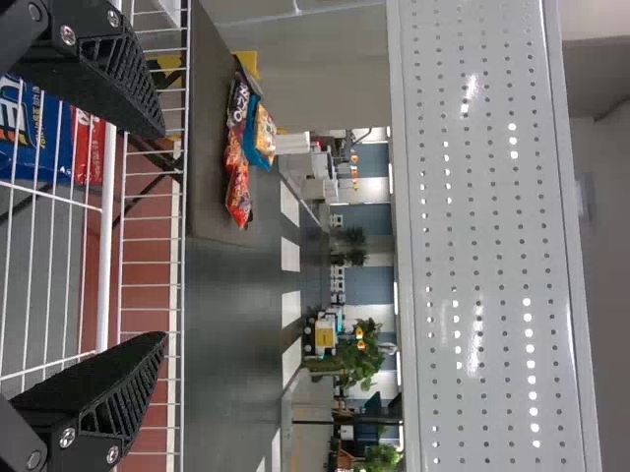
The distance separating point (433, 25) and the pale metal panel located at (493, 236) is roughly 25.2 cm.
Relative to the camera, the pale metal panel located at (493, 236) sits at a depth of 41.3 cm.
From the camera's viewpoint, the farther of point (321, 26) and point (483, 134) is point (321, 26).
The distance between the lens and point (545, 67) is 42.7 cm.
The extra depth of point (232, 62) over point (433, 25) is 109.6 cm.
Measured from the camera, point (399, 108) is 43.7 cm away.
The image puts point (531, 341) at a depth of 39.7 cm.
